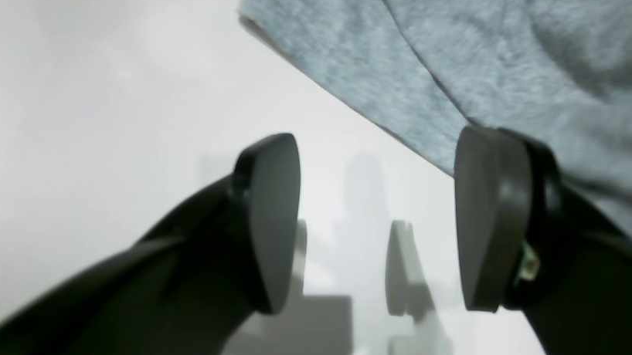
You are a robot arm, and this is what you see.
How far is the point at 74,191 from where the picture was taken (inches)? approx. 9.5 inches
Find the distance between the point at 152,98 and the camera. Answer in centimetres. approx. 24.6 centimetres
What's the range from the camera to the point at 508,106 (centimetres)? approx. 23.2 centimetres
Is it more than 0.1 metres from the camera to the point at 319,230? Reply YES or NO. YES
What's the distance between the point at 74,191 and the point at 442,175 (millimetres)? approx. 196 millimetres
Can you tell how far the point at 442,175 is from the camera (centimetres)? approx. 23.2 centimetres
